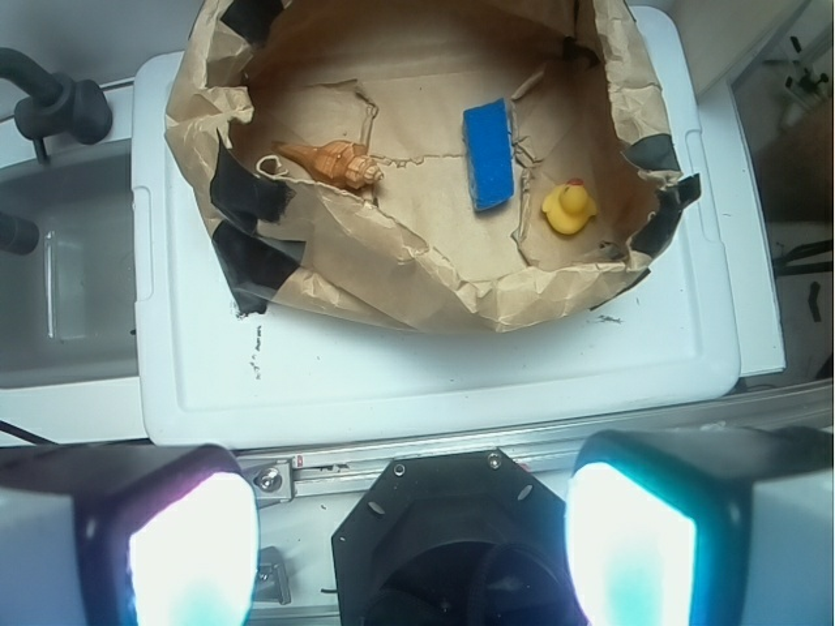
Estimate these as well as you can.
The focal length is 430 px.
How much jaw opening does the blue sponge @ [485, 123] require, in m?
around 0.028 metres
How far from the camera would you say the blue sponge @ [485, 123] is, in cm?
around 27.4 centimetres
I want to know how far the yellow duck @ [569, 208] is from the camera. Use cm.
around 26.9 centimetres
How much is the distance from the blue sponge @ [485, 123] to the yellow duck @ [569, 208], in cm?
around 7.7 centimetres
